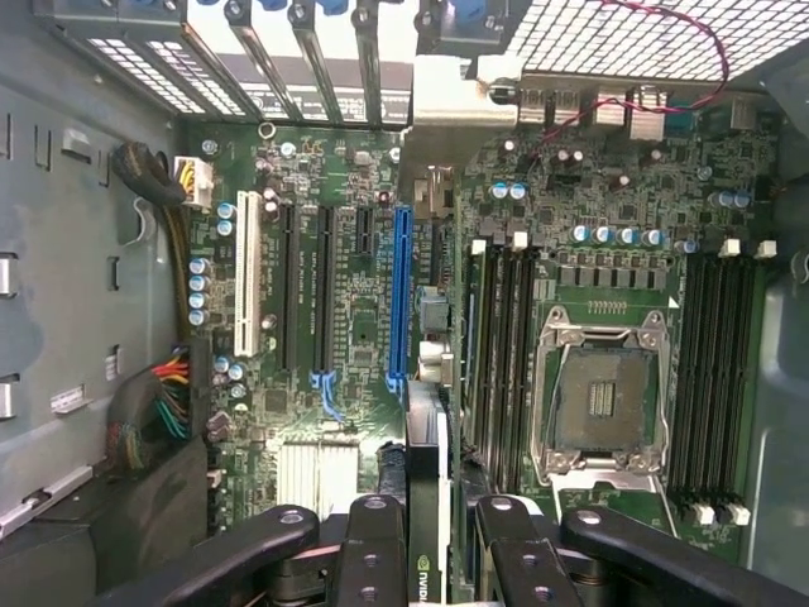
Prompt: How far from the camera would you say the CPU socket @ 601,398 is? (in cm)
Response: Roughly 28.0 cm from the viewpoint.

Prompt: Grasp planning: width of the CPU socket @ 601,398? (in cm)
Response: I'd say 7.6 cm.

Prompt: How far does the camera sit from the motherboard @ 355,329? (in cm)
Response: Around 27.5 cm.

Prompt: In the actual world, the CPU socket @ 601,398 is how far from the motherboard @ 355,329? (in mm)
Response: Around 143 mm, point to point.

